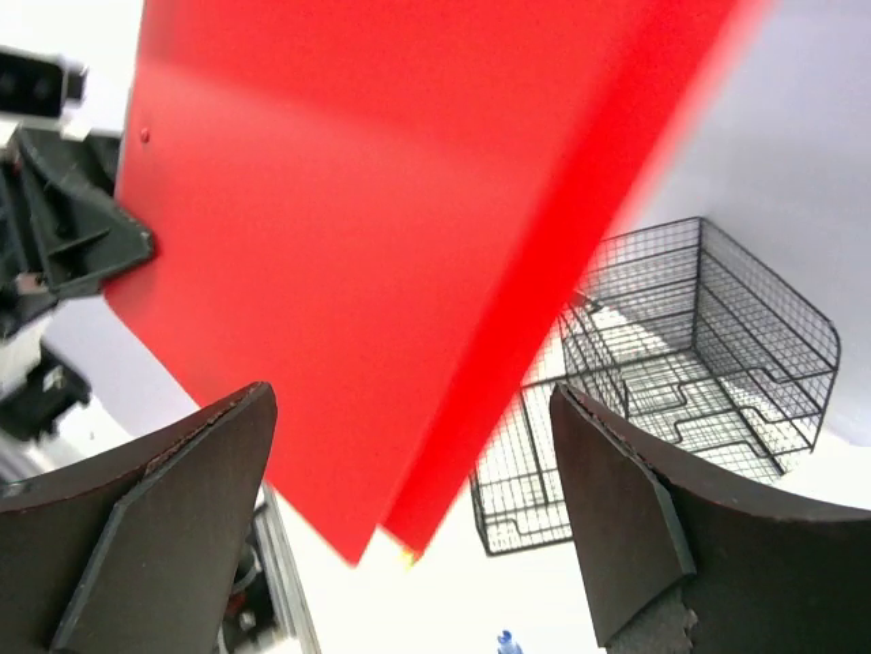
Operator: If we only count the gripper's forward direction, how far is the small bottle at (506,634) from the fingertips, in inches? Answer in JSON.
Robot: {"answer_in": 0.6}
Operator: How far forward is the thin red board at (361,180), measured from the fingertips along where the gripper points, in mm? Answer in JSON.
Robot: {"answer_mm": 88}
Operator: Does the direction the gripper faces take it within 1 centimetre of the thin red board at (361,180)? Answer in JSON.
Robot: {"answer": false}
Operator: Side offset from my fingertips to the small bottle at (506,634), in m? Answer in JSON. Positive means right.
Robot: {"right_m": 0.073}
